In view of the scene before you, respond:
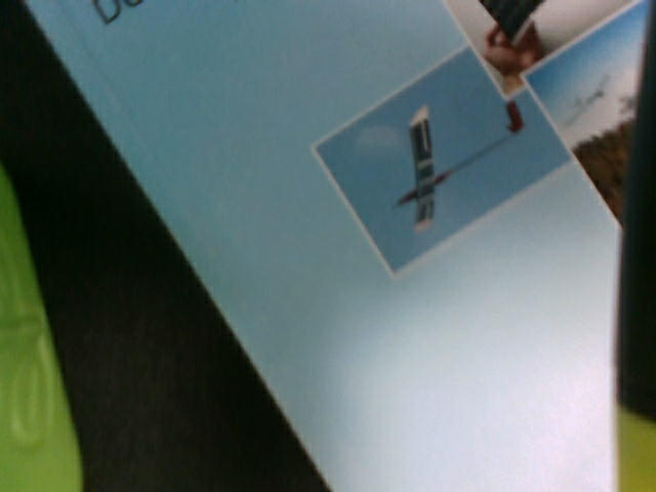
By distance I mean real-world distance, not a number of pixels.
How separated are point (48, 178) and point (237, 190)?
42 millimetres

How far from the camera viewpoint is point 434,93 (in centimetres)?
12.2

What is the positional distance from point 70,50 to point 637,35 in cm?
11.1

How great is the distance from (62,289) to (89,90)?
0.136 feet

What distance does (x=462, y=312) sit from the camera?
4.79 inches

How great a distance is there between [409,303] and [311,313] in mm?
19

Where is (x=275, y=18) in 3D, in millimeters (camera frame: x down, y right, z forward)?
(-45, -11, 123)

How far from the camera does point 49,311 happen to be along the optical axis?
132mm

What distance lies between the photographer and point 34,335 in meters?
0.121

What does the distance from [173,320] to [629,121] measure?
9.9 cm

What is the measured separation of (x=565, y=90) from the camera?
12.2cm

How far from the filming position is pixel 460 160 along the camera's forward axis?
12.2cm

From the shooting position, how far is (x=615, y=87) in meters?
0.122

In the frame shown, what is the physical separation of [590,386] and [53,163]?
0.385 feet

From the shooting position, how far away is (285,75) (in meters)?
0.123

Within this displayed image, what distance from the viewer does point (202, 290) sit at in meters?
0.131

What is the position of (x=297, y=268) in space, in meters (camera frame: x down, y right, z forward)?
(0.004, -0.006, 0.122)

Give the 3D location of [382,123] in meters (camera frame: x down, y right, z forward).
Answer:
(-0.024, 0.010, 0.122)
